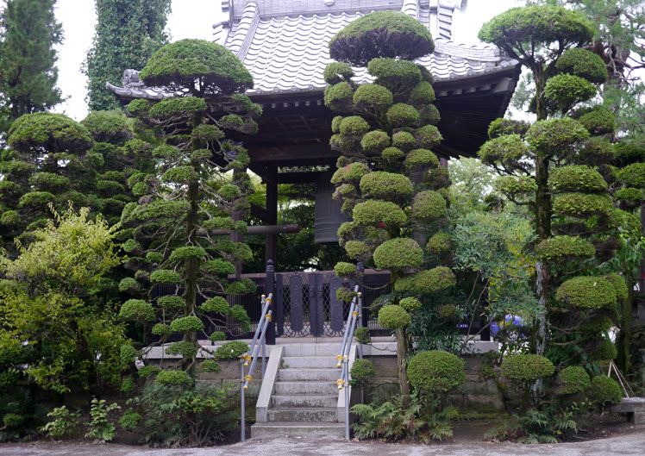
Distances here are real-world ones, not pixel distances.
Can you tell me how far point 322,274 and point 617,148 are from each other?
452 cm

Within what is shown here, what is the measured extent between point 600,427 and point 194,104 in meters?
6.17

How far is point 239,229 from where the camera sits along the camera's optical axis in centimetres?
693

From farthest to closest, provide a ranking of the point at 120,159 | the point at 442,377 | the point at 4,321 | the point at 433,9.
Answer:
the point at 433,9, the point at 120,159, the point at 4,321, the point at 442,377

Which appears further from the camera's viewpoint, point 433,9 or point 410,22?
point 433,9

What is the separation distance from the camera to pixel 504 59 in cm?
770

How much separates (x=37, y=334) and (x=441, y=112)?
642 centimetres

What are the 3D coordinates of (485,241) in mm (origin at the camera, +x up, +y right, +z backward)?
(-159, 1872, -6453)

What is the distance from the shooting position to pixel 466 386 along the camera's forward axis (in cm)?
716

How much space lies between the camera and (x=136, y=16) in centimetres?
1783

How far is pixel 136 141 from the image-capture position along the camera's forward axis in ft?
22.9

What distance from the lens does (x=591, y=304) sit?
5.74 meters

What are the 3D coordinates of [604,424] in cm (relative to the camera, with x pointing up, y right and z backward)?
(-237, 341, -676)

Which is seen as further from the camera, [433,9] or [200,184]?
[433,9]

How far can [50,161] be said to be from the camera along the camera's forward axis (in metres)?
8.03

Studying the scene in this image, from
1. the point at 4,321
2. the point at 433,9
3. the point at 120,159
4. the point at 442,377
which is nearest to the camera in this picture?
the point at 442,377

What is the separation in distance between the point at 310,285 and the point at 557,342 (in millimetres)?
3449

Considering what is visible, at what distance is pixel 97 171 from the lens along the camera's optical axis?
8.99m

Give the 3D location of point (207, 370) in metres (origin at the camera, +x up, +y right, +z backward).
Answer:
(-1.59, -1.29, -6.27)

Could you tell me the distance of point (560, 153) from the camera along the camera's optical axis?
6.26 metres

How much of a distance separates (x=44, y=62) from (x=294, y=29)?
4.78 meters

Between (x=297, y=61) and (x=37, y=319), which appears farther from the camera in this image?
(x=297, y=61)

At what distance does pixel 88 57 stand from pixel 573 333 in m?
16.8
